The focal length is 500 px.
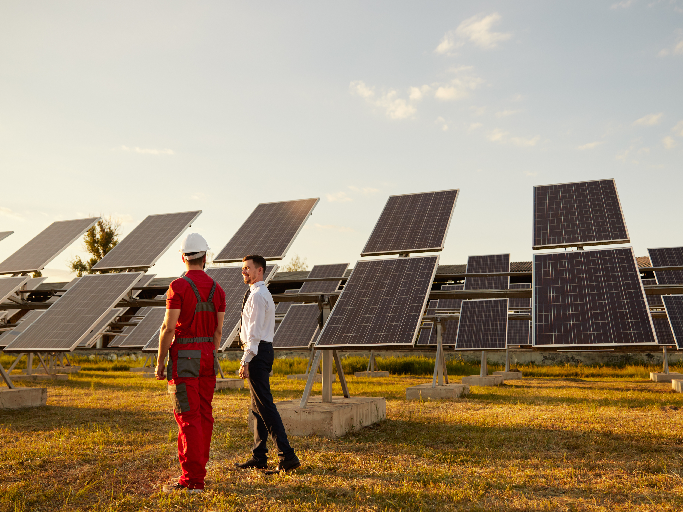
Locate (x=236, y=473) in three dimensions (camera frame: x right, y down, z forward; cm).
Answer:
(-112, 232, 537)

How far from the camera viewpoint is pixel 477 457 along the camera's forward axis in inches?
237

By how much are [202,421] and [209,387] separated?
1.07ft

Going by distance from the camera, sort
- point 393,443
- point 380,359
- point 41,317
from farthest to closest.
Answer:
point 380,359
point 41,317
point 393,443

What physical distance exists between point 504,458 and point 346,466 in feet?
6.32

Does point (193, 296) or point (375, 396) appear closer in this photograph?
point (193, 296)

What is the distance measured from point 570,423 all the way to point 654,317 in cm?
1230

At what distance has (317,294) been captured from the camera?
28.1 feet

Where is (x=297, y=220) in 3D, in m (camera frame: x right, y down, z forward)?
(-0.90, -0.72, 10.38)

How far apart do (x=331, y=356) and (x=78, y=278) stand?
7.53 m

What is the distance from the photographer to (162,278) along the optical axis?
34.5 meters

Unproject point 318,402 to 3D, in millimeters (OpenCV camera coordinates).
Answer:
(-372, 2405, 8255)

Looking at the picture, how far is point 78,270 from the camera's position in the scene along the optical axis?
1818 inches

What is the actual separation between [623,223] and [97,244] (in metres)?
44.5

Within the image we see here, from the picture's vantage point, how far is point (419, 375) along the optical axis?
24.3 meters

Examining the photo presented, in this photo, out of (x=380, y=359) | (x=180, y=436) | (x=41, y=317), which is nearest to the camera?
(x=180, y=436)

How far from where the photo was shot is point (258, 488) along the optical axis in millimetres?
4807

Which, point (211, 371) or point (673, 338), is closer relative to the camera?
point (211, 371)

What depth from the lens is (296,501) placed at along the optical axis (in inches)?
173

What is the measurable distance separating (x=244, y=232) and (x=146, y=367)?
14.8 meters

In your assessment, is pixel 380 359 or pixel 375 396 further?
pixel 380 359

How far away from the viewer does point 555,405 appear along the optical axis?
11078 mm

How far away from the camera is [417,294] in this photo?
25.8 feet
